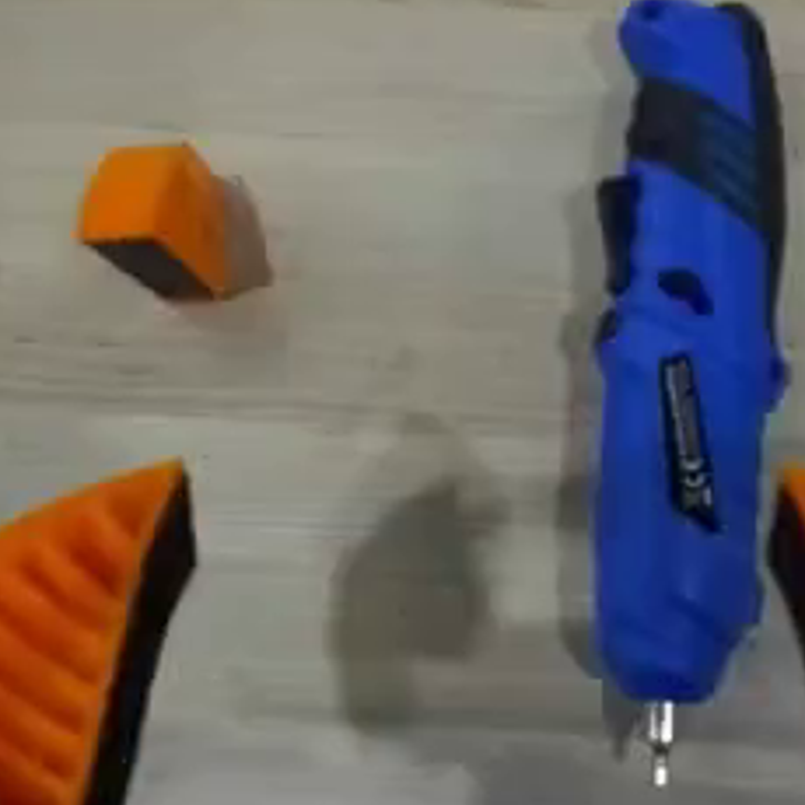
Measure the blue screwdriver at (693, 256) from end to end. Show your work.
Actual span ≈ 19.9 cm
Opposite edges: (688, 702), (696, 2)
Span in pixels = √((696 - 688)² + (702 - 2)²) = 700 px
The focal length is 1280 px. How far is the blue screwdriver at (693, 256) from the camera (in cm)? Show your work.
Distance from the camera = focal length × actual span / span in pixels = 1280 × 19.9 / 700 = 36.4 cm
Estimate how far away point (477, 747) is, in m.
0.387
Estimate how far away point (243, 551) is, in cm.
39.4
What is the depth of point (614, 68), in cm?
40.4
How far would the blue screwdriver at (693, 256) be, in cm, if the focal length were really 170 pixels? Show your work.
Distance from the camera = focal length × actual span / span in pixels = 170 × 19.9 / 700 = 4.8 cm
